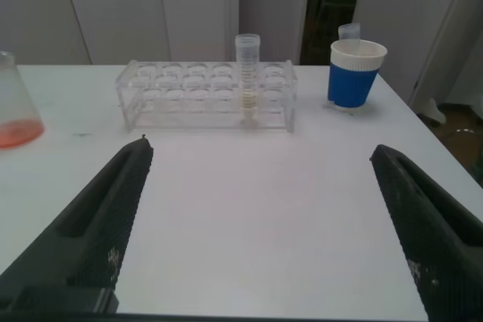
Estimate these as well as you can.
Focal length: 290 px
The physical length of the blue-and-white paper cup at (353, 50) comes to roughly 10.4 cm.
A gripper closing on the blue-and-white paper cup at (353, 50) needs an opening of about 6.2 cm.
The z-distance from the camera to the blue-and-white paper cup at (353, 50) is 43.6 cm.
